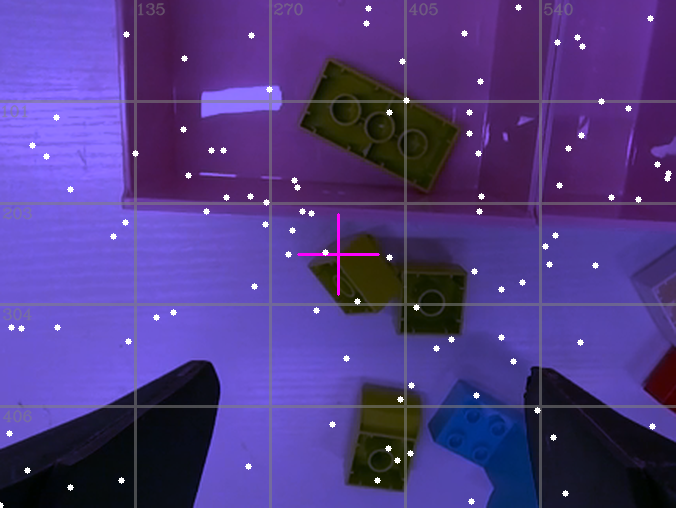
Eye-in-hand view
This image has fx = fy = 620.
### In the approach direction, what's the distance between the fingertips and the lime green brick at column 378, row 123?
151 millimeters

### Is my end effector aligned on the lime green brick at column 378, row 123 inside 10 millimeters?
No

